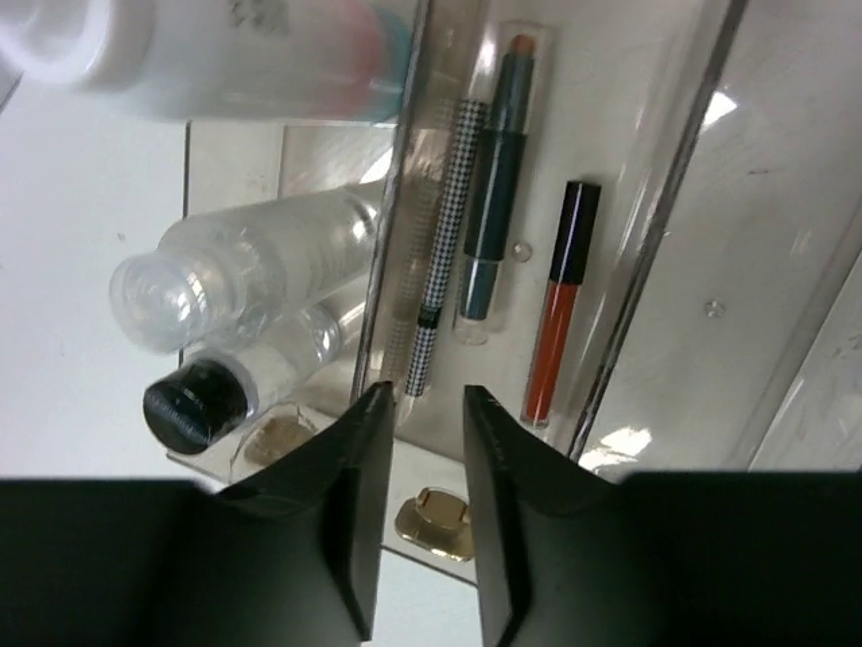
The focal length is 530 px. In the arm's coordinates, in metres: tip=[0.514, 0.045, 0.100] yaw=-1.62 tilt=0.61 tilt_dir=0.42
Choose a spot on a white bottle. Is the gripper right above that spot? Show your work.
White bottle: pixel (232, 270)
Going straight down, the gripper lands at: (487, 314)
Offset right in the picture: about -0.054 m
Offset up in the picture: about 0.034 m
Picture right, in the arm's axes = (cos(yaw), sin(yaw)) = (cos(-1.62), sin(-1.62)) = (-0.049, -0.999)
Picture up, in the arm's axes = (-sin(yaw), cos(yaw)) = (0.999, -0.049)
Move = offset right * picture right + offset up * picture up = -0.054 * (-0.049, -0.999) + 0.034 * (0.999, -0.049) = (0.037, 0.052) m
New position = tip + move = (0.514, 0.045) + (0.037, 0.052) = (0.551, 0.097) m
Length of the move = sqrt(0.037^2 + 0.052^2) = 0.064 m
Lined up (within 0.02 m)? 0.064 >= 0.02, so no
